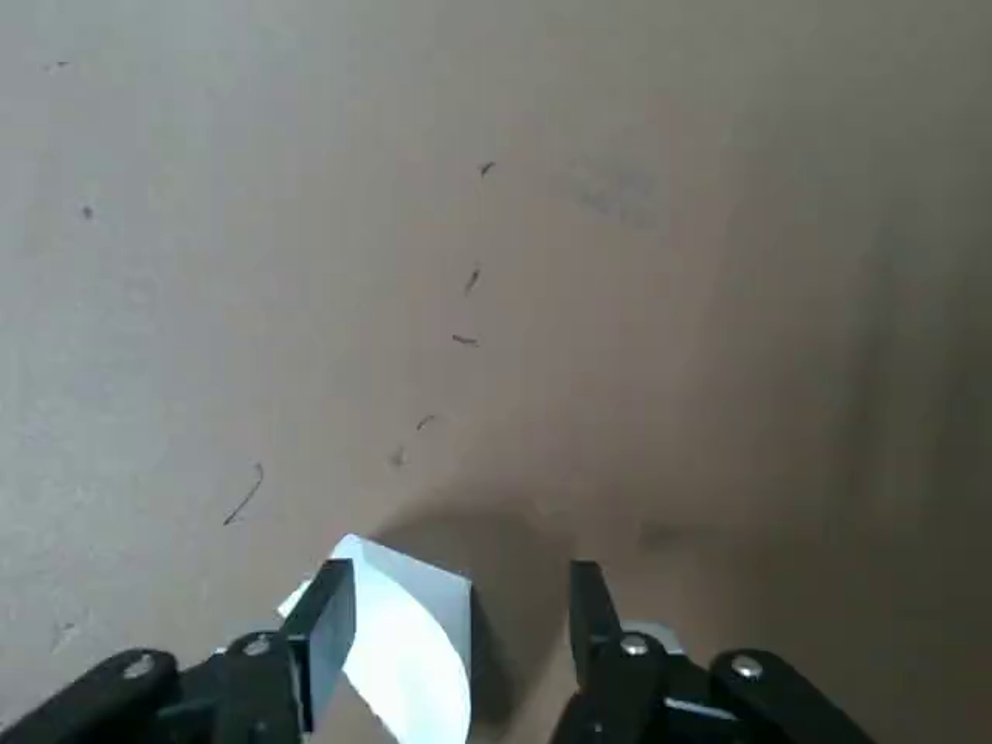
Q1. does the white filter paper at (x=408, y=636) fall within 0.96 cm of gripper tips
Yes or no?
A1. no

